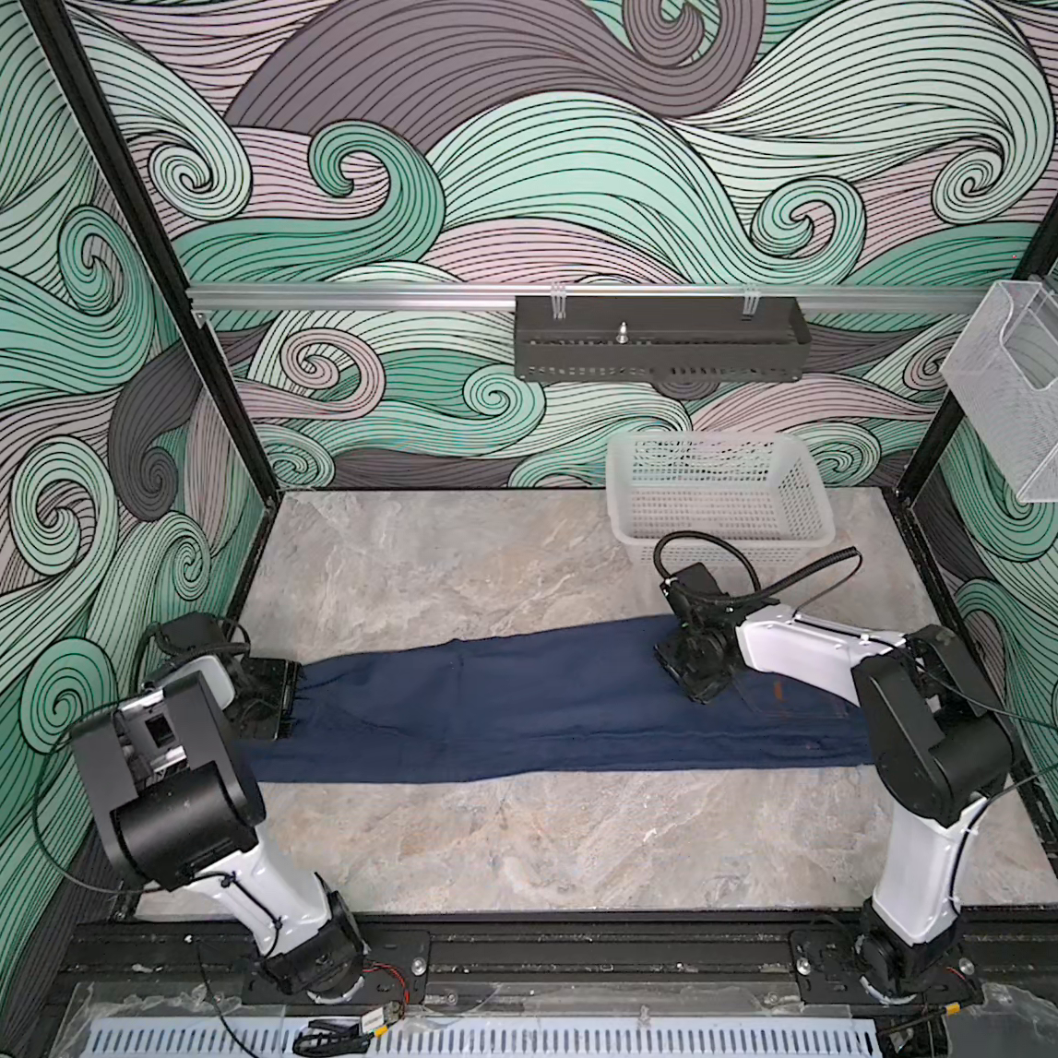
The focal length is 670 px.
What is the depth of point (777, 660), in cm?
66.7
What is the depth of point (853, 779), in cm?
89.9
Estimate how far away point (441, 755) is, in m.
0.91
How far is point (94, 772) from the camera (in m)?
0.47
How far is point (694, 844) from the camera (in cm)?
84.4
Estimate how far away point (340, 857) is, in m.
0.83
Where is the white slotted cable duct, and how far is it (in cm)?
(218, 1040), 70.7 cm
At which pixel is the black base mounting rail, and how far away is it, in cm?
(452, 965), 75.8 cm
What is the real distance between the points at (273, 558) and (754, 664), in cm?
82.8
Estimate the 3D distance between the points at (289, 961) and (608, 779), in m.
0.42
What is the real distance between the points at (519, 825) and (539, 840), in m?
0.03
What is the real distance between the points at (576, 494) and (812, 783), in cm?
62.7
